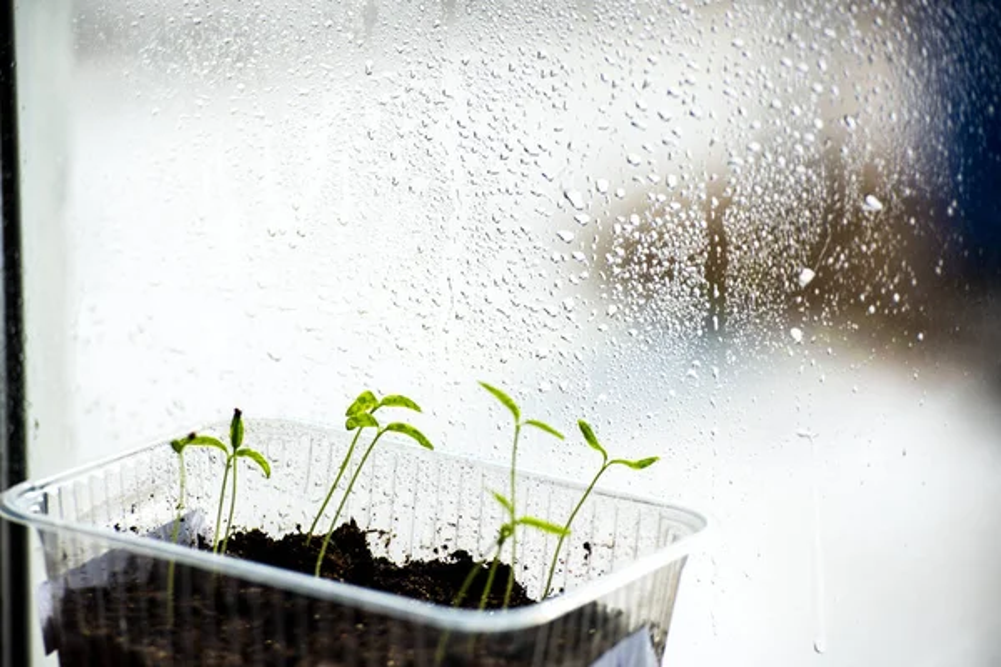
Quick question, how long is the young plant stem at pixel <513, 516>? Somewhere around 43 mm.
What distance is the young plant stem at pixel <513, 516> from the camera at? Looks like 370 mm.
